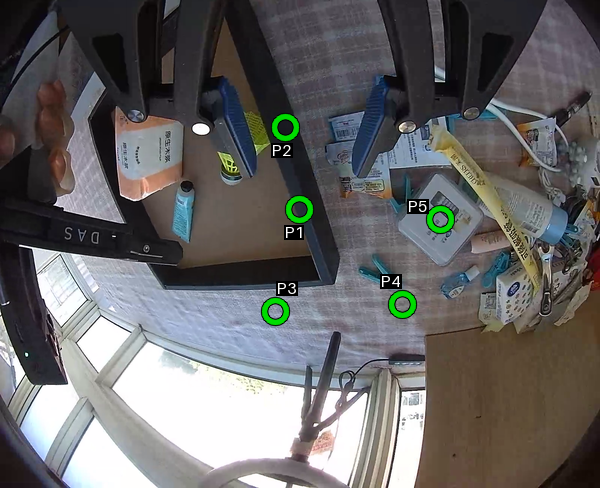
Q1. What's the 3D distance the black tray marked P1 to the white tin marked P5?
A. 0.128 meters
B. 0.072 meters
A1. A

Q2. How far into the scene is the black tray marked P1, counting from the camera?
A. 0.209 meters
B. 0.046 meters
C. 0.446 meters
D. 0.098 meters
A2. A

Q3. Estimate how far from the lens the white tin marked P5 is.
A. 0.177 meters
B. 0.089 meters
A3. A

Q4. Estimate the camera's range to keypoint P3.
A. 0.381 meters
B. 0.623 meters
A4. A

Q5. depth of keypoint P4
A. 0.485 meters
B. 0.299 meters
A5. B

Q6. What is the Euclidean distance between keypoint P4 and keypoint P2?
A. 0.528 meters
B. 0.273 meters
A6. B

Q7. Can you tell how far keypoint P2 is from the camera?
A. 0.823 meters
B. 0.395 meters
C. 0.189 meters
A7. C

